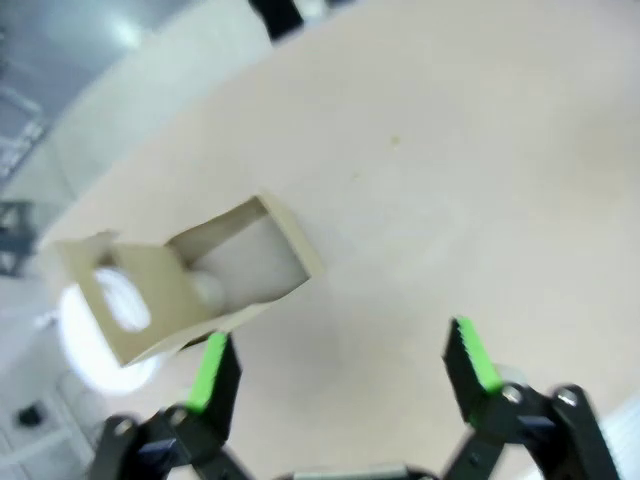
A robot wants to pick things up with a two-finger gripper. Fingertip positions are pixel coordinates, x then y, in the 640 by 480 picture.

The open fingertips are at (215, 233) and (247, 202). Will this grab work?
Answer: No

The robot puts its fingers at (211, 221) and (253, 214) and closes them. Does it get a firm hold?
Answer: No

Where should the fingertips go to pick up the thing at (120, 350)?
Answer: [[215, 196], [244, 243]]

